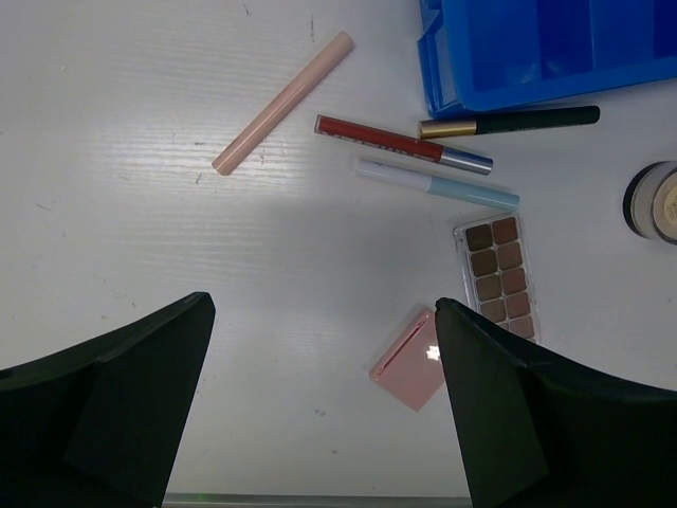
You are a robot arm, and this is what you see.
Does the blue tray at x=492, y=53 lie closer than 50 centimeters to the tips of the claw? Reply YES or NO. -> YES.
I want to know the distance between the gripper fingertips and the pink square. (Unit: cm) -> 21.2
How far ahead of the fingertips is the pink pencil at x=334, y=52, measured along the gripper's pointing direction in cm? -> 20.9
